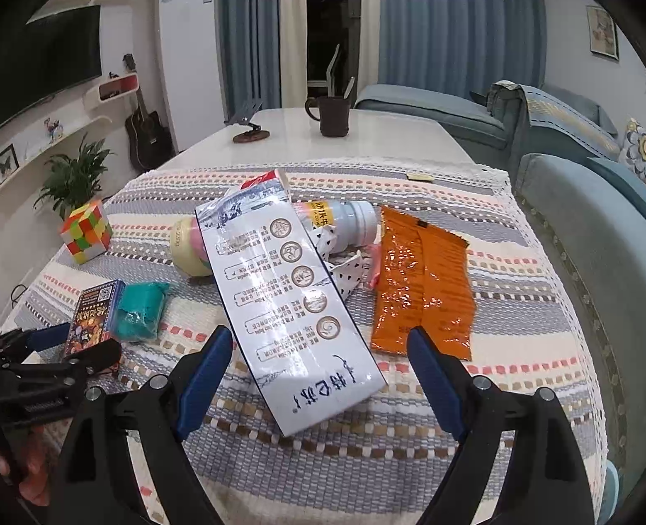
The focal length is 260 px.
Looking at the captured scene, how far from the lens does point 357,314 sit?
0.182 metres

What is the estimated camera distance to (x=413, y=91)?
1274 mm

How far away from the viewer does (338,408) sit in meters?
0.101

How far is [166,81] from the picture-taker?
1.268 metres

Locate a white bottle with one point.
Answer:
[343,223]

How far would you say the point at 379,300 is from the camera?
16.4cm

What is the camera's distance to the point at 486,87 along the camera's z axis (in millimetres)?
1388

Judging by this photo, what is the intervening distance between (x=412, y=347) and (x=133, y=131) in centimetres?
216.5

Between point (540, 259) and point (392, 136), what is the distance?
45.8 centimetres

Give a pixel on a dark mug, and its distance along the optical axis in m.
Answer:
(328, 114), 0.501 m

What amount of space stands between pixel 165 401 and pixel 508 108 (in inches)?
54.61

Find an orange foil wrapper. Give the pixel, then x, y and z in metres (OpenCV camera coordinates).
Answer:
(422, 285), at (0.069, 0.016, 0.168)

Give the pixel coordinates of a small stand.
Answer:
(248, 128)

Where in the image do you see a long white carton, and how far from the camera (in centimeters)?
(289, 302), 12.1 centimeters

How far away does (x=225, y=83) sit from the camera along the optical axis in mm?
1673

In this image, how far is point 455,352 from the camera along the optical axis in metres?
0.148

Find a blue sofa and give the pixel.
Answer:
(592,227)

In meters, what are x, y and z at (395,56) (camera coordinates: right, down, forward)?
(0.568, -1.611, 1.455)

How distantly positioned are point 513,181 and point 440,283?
105.9cm

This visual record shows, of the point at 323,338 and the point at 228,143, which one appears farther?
the point at 228,143

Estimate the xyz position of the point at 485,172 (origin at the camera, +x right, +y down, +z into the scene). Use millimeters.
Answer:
(260, -145, 332)

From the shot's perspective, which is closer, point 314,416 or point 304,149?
point 314,416
